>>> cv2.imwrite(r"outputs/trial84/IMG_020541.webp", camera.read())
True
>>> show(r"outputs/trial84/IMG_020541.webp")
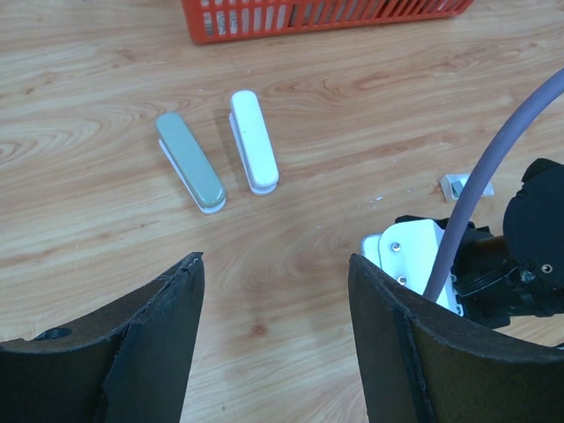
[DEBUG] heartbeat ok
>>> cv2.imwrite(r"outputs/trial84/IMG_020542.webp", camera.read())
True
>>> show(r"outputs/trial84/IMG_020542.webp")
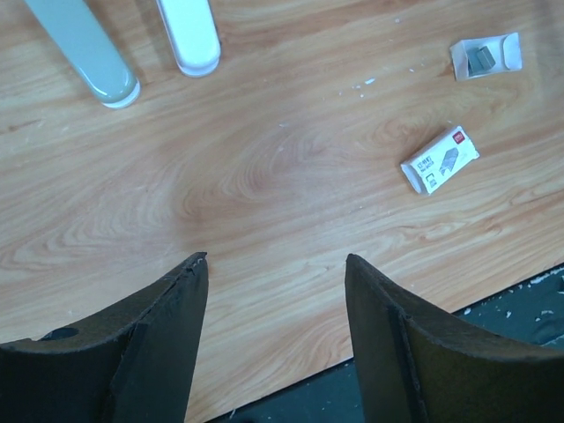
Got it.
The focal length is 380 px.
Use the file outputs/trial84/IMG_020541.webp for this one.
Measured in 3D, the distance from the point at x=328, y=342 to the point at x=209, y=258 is 6 inches.
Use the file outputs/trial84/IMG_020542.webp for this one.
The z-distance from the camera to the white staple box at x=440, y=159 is 12 inches.
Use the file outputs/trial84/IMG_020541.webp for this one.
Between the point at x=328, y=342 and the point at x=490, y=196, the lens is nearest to the point at x=328, y=342.
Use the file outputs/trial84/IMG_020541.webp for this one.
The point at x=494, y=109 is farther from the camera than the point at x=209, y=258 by 4 inches.
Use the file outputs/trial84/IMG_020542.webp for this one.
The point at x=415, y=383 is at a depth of 3 inches.
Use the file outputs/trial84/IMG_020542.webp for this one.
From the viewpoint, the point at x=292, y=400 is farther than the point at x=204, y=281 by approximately 7 inches.
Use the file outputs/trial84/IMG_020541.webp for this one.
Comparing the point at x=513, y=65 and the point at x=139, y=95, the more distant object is the point at x=513, y=65.
